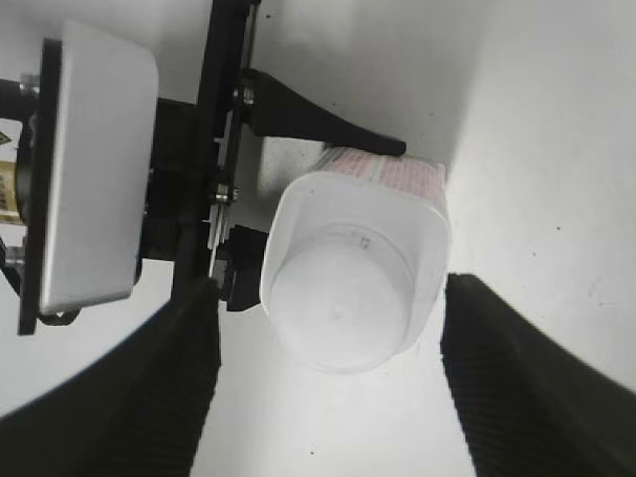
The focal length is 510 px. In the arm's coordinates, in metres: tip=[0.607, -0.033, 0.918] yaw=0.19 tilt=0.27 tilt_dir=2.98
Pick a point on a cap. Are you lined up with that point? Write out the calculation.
Cap: pixel (337, 304)
Where the gripper would land: (344, 288)
Error right in the image: about -0.001 m
Error up in the image: about -0.005 m
Image right, in the arm's axes = (cos(yaw), sin(yaw)) = (cos(0.19), sin(0.19)) = (0.982, 0.189)
Image up, in the arm's axes = (-sin(yaw), cos(yaw)) = (-0.189, 0.982)
Move = error right * image right + error up * image up = -0.001 * (0.982, 0.189) + (-0.005) * (-0.189, 0.982) = (0.000, -0.005) m
Goal = tip + move = (0.607, -0.033) + (0.000, -0.005) = (0.607, -0.038) m
Length of the move = sqrt(0.000^2 + (-0.005)^2) = 0.005 m
Lined up (within 0.02 m)? 0.005 < 0.02, so yes
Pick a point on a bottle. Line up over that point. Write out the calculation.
Bottle: pixel (419, 198)
Where the gripper would land: (344, 288)
Error right in the image: about 0.016 m
Error up in the image: about 0.014 m
Image right, in the arm's axes = (cos(yaw), sin(yaw)) = (cos(0.19), sin(0.19)) = (0.982, 0.189)
Image up, in the arm's axes = (-sin(yaw), cos(yaw)) = (-0.189, 0.982)
Move = error right * image right + error up * image up = 0.016 * (0.982, 0.189) + 0.014 * (-0.189, 0.982) = (0.013, 0.017) m
Goal = tip + move = (0.607, -0.033) + (0.013, 0.017) = (0.620, -0.016) m
Length of the move = sqrt(0.013^2 + 0.017^2) = 0.021 m
Already lined up (within 0.02 m)? 0.021 >= 0.02, so no
